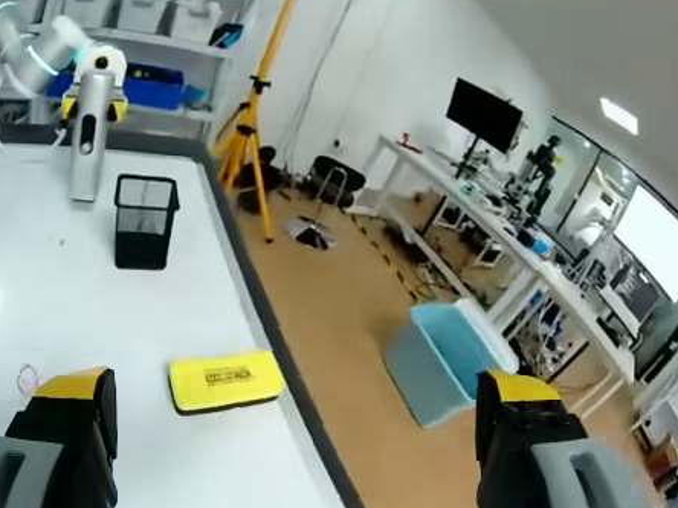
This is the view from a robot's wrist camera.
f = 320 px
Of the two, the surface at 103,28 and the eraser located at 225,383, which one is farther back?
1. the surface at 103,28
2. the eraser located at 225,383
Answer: 1
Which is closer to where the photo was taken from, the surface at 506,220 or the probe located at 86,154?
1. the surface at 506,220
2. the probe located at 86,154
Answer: 2
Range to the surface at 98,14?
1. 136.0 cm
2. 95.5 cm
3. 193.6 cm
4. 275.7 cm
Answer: 2
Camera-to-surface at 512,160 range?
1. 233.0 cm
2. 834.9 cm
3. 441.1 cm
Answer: 3
